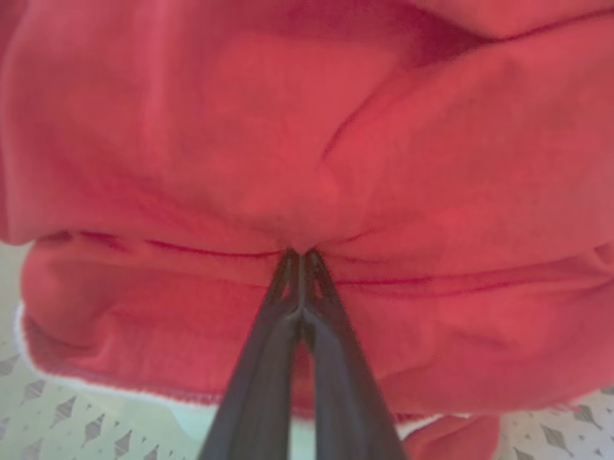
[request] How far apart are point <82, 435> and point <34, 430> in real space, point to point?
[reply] 1.6 cm
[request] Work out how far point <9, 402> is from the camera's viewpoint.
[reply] 10.5 cm
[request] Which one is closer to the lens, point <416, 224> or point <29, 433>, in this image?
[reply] point <416, 224>
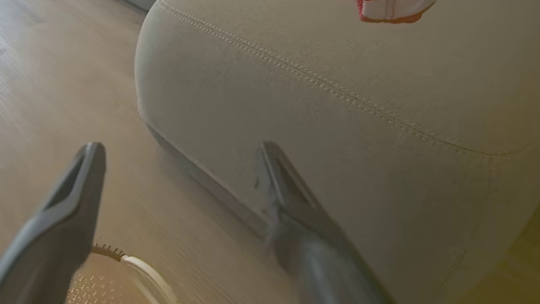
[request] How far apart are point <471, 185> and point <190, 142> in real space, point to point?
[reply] 38.0 cm
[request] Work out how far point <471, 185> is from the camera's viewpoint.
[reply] 40.0 cm
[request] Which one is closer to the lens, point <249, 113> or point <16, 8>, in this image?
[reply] point <249, 113>
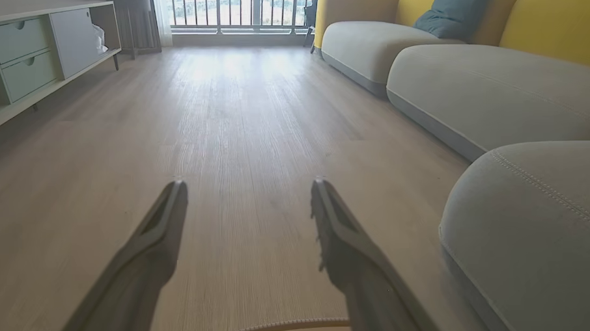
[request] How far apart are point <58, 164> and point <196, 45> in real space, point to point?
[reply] 250.4 cm
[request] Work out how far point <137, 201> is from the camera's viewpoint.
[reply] 93.3 cm
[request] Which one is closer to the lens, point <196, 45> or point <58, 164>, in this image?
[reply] point <58, 164>
